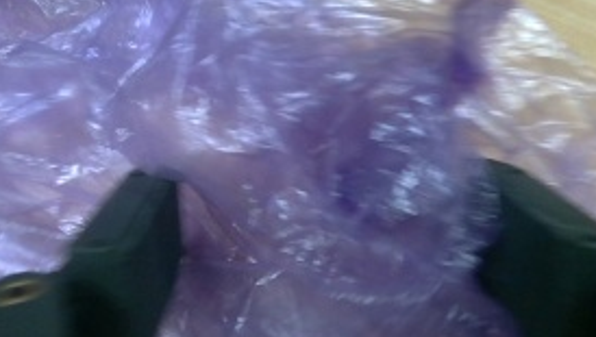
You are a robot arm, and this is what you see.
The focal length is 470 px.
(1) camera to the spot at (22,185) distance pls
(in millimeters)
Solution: Somewhere near 89 mm.
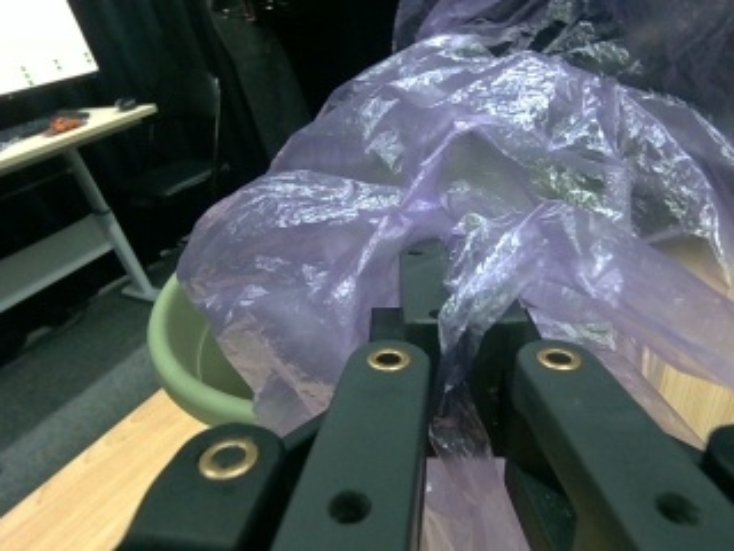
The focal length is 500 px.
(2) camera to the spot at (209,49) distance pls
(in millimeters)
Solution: Somewhere near 2331 mm.
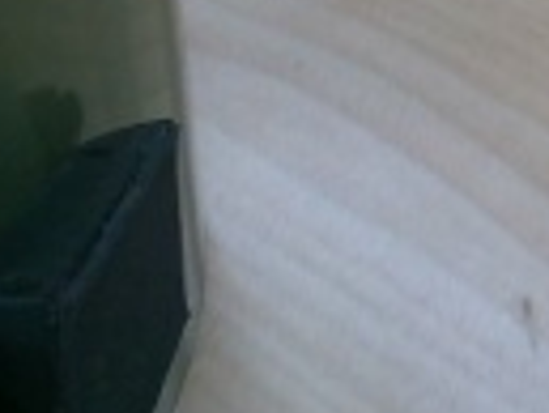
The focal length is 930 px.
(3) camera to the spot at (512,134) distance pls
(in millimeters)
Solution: Somewhere near 186 mm.
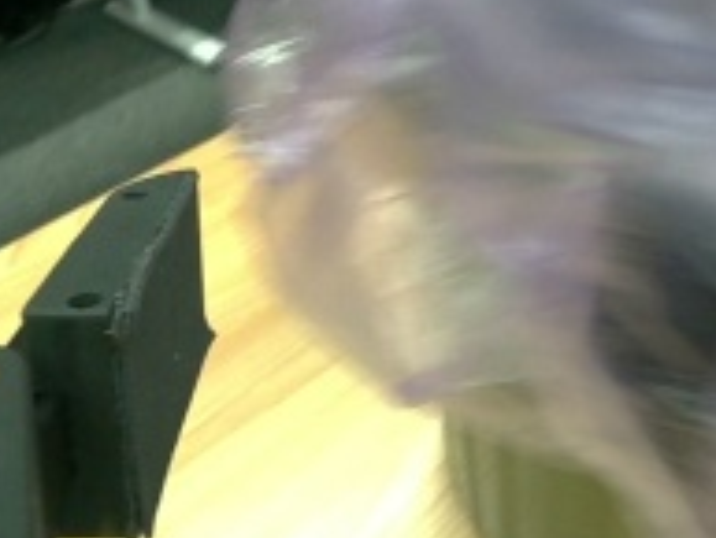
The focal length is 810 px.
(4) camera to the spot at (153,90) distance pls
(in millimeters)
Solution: Somewhere near 1796 mm.
